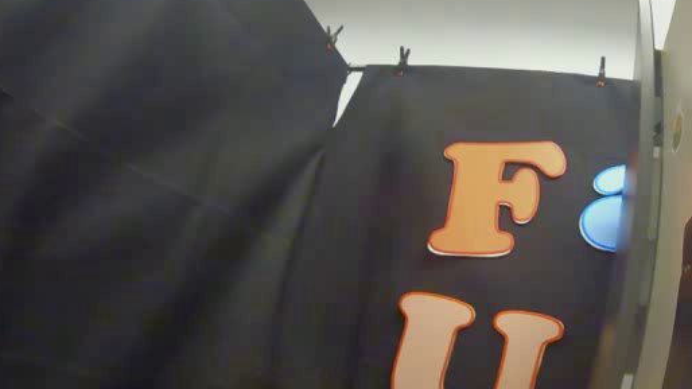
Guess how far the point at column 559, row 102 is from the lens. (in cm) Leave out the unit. 86.5
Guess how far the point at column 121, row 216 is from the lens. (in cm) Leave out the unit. 54.7
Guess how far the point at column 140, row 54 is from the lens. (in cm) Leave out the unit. 55.2
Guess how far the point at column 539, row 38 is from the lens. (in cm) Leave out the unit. 99.6
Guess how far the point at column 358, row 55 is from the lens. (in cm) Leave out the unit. 118.9
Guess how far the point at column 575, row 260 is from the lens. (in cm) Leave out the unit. 69.6
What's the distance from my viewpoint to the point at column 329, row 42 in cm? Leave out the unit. 102.0
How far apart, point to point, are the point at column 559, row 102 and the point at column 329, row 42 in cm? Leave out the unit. 58.1
